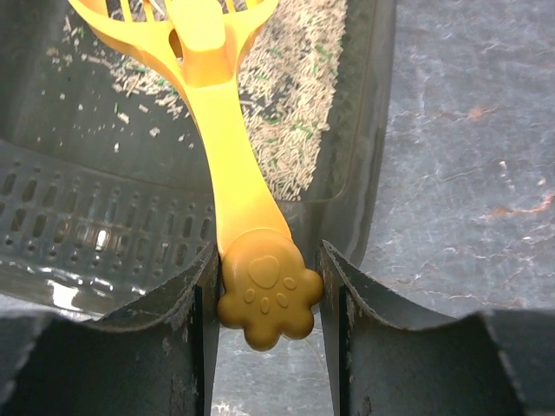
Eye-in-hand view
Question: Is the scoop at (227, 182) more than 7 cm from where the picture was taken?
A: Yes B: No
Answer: A

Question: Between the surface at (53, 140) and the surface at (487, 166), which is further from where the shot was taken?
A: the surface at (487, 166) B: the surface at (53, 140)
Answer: A

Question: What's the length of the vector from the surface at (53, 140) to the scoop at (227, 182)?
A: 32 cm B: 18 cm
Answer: B

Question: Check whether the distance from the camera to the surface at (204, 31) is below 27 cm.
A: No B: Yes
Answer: B

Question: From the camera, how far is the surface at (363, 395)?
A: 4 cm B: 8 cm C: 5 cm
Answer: B

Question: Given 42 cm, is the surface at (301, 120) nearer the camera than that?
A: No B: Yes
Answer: B

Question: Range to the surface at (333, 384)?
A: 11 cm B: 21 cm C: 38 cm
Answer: A

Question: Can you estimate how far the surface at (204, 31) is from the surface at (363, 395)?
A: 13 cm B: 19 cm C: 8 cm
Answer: A

